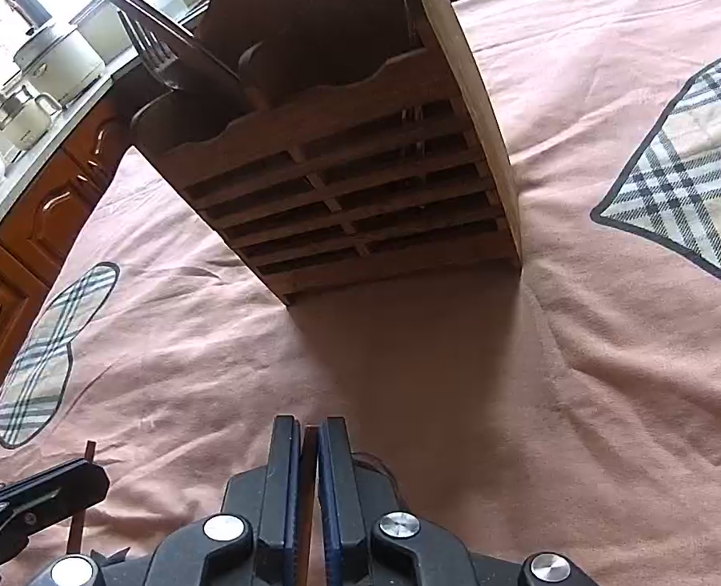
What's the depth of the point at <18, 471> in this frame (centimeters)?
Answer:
Estimated at 30.4 centimeters.
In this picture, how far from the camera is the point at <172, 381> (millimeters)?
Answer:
I'd estimate 290 millimeters.
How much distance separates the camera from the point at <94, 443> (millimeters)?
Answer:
Around 283 millimeters.
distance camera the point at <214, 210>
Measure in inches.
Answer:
Around 9.4 inches.
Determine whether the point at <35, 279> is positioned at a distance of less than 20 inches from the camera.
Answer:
No
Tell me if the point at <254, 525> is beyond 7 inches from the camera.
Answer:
No
